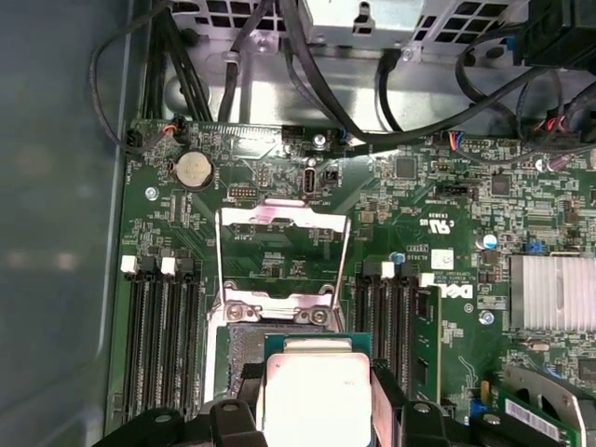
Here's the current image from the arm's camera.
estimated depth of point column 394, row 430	0.111 m
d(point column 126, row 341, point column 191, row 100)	0.145 m
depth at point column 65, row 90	0.155 m
